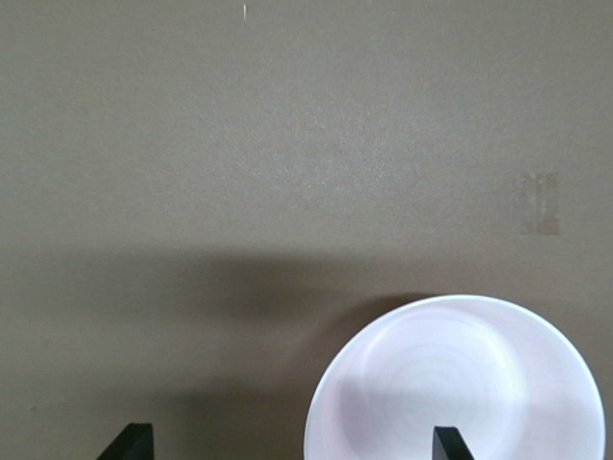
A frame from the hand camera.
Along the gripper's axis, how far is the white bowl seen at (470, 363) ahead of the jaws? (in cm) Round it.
7
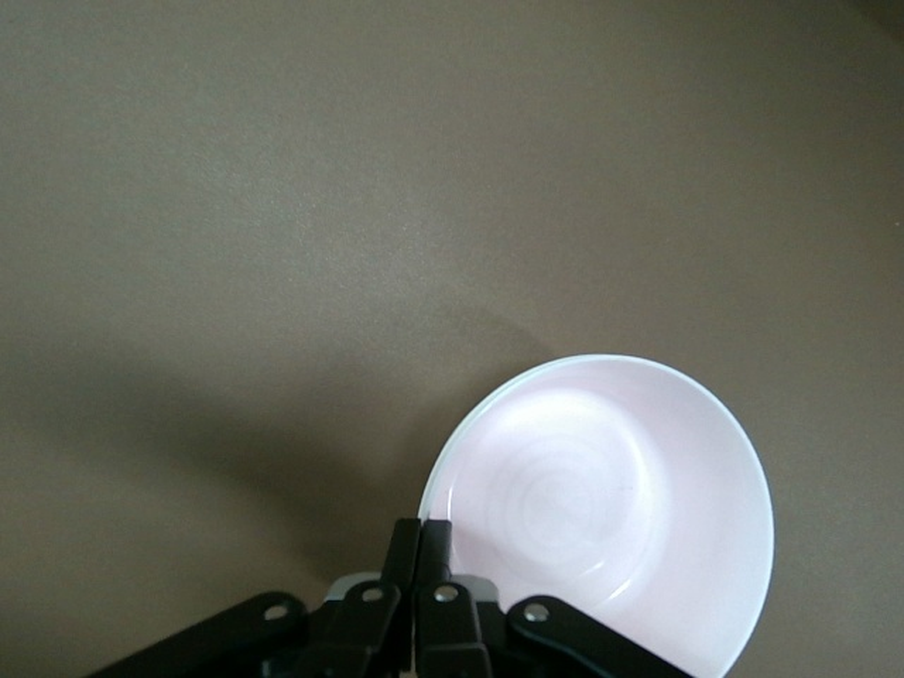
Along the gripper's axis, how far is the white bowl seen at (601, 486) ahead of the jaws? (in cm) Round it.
3
